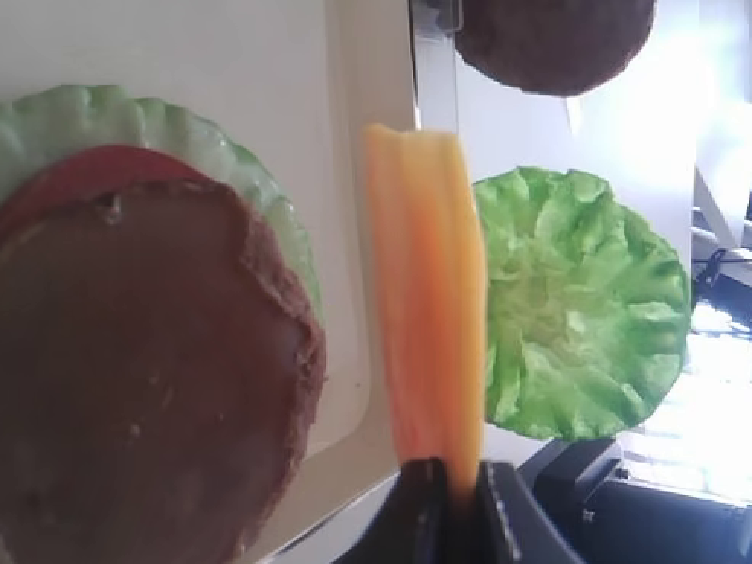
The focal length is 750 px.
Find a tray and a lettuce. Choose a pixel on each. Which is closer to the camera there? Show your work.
Tray: at (290, 67), depth ≈ 23.6 cm
Lettuce: at (589, 288), depth ≈ 29.8 cm
Depths: 23.6 < 29.8
Closer to the camera: tray
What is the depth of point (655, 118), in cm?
55.0
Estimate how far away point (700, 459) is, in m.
3.751
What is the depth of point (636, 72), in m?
0.511
